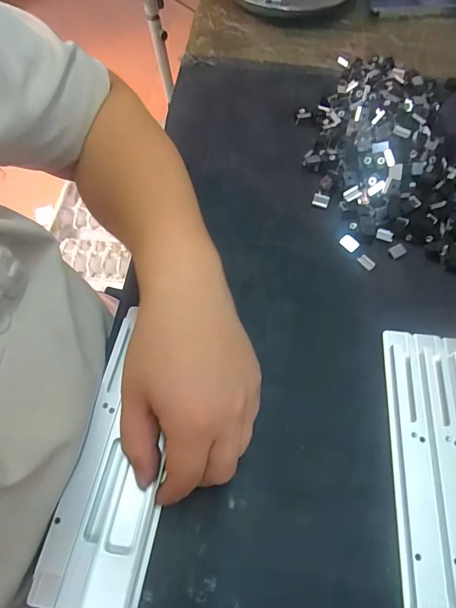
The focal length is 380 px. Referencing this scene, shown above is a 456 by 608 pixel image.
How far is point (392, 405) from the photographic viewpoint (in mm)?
300

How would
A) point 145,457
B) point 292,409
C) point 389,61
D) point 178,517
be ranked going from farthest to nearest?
point 389,61
point 292,409
point 178,517
point 145,457

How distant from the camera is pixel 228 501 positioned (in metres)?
0.278

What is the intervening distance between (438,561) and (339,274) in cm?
23.5

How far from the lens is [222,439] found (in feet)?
0.778

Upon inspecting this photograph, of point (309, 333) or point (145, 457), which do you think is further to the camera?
point (309, 333)

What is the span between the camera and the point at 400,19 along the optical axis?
61.4 cm

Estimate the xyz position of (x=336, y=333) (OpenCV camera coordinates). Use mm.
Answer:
(98, 27, 340)

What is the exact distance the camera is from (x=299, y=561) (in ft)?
0.852

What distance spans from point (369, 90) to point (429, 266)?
23.8cm

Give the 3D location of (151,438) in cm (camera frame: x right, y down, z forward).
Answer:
(-4.8, 8.6, 24.8)

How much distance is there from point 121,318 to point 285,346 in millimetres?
143

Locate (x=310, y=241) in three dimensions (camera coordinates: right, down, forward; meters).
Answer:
(0.085, -0.063, 0.386)

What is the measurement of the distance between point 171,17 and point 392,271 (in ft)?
4.095

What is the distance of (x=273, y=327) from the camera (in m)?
0.340

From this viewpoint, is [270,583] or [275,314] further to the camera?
[275,314]

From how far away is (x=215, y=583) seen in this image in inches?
10.05

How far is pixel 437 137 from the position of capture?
1.418 feet

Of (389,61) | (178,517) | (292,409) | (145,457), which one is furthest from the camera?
(389,61)

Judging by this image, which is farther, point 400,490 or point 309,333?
point 309,333

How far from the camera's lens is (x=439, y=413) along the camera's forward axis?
29.0 cm

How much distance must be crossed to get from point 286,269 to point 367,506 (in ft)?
0.688

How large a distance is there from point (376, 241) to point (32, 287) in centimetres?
31.1
